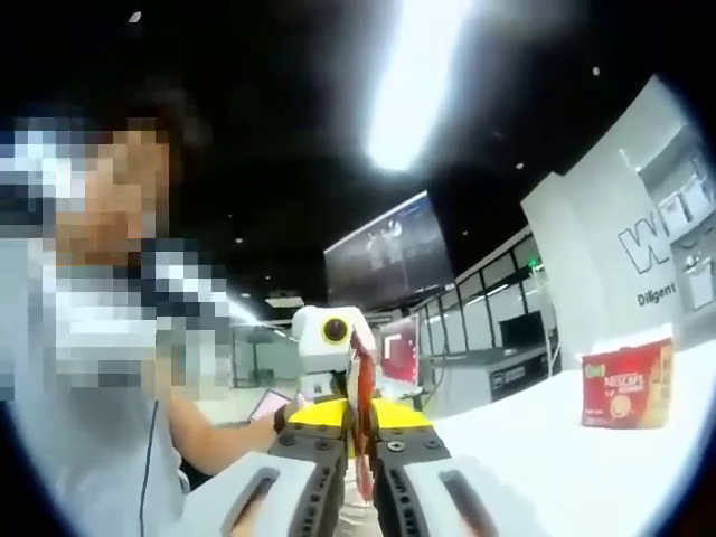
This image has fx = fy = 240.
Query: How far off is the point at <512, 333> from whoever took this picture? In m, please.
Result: 2.95 meters
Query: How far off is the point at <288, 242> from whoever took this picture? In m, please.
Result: 2.97 meters
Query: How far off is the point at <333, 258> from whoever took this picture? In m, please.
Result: 1.09 meters
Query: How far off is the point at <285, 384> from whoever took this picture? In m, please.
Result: 4.26 meters
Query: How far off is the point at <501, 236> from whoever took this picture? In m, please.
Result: 3.20 meters
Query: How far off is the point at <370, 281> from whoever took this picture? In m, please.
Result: 0.92 meters
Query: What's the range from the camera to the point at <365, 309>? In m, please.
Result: 0.93 meters
